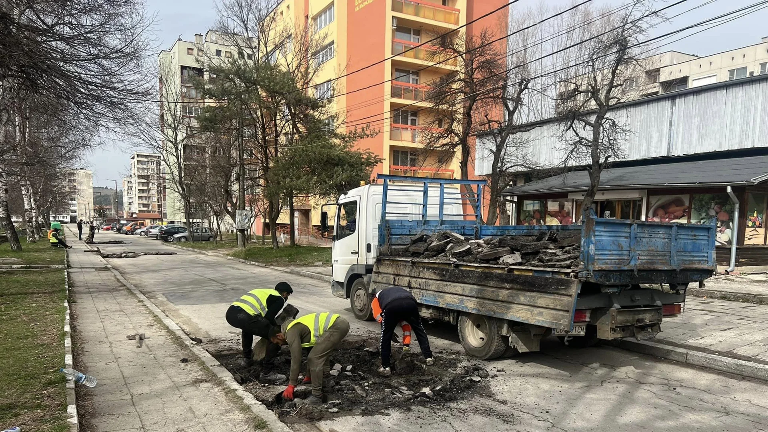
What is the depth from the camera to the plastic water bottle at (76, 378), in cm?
461.7
